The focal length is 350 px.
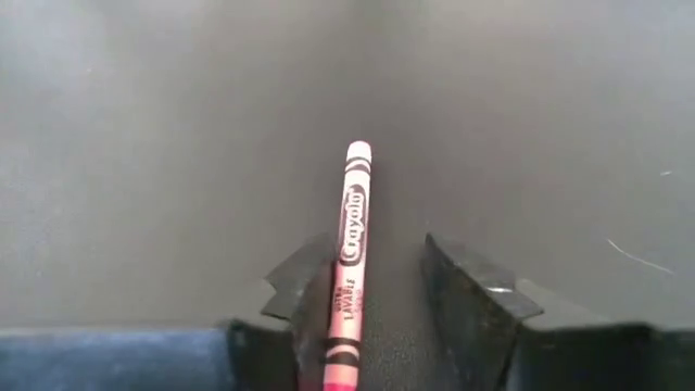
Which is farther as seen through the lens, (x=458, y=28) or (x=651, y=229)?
(x=458, y=28)

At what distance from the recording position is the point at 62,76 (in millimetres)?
166

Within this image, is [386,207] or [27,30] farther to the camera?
[27,30]

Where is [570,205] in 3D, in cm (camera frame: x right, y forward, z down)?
(7.3, 11.3, 0.4)

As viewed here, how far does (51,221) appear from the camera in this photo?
120mm

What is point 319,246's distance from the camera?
9.1cm

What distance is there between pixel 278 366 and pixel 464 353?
48 mm

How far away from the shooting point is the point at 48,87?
16.2cm

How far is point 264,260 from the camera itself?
108 millimetres

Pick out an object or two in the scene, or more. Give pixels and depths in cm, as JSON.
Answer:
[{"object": "single pink crayon", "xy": [350, 235], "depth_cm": 10.2}]

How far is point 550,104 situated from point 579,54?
3.9cm

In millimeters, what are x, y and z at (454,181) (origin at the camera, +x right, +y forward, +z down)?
(37, 120, -4)

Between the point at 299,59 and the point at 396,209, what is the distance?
9.1 centimetres

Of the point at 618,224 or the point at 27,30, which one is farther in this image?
the point at 27,30

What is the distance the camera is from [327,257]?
0.086 metres

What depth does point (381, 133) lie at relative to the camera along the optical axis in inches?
5.31

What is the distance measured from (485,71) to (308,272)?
12.5cm

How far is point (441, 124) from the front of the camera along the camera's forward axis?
0.136 metres
